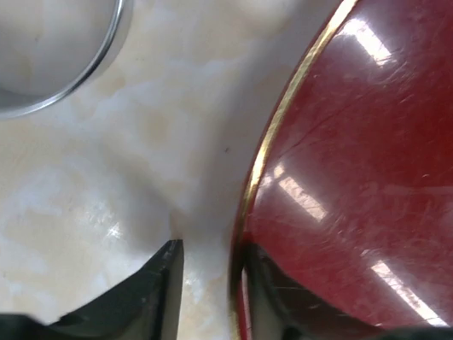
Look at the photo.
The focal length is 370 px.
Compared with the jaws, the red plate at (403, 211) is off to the right.
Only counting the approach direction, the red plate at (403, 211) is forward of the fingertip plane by 9 millimetres.
